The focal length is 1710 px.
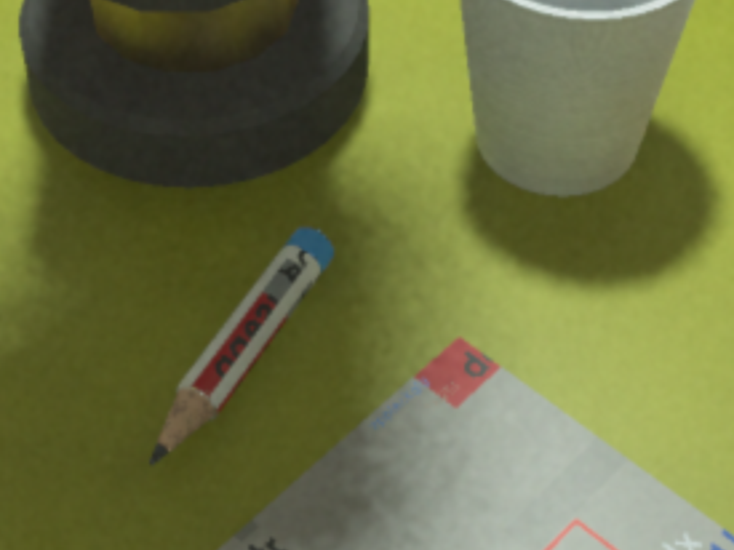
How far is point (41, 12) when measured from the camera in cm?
63.3

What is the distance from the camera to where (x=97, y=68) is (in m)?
0.614

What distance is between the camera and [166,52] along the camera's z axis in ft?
1.985

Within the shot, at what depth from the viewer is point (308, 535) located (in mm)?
520

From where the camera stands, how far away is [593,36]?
1.790 feet

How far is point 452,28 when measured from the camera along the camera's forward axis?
2.232 feet

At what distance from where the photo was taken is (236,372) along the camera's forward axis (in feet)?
1.828

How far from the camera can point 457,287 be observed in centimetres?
59.6
